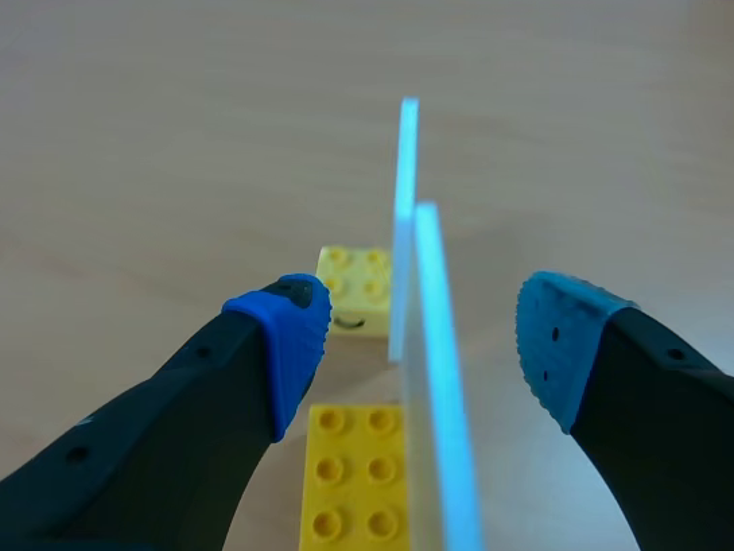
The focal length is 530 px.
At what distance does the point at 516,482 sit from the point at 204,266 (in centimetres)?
15.5

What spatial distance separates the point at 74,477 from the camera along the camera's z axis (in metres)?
0.066

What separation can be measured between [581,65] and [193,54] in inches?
10.21

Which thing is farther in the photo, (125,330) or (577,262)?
(577,262)

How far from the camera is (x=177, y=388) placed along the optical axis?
0.082m

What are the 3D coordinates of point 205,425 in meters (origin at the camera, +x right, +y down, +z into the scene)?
(-0.027, 0.025, 0.089)

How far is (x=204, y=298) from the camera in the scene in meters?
0.225

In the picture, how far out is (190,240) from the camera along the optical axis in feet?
0.805

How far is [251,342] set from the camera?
103mm

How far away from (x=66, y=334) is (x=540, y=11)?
1.281ft

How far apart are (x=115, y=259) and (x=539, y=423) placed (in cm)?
19.1

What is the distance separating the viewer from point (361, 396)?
0.647ft

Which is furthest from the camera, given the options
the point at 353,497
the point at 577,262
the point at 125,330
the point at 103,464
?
the point at 577,262

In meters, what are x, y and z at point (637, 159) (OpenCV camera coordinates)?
(0.151, -0.065, 0.290)

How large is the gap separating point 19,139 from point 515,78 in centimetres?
29.4

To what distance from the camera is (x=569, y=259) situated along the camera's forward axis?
0.796 feet

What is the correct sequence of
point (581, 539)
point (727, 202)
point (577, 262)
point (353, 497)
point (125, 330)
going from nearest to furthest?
1. point (353, 497)
2. point (581, 539)
3. point (125, 330)
4. point (577, 262)
5. point (727, 202)

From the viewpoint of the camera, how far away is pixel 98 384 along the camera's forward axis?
199 millimetres

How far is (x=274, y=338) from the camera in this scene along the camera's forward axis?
0.353 ft

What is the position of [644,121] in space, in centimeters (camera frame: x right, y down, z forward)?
(16.8, -9.3, 31.4)

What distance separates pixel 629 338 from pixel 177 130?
270 mm

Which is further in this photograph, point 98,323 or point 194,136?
point 194,136

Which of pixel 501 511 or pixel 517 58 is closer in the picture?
pixel 501 511
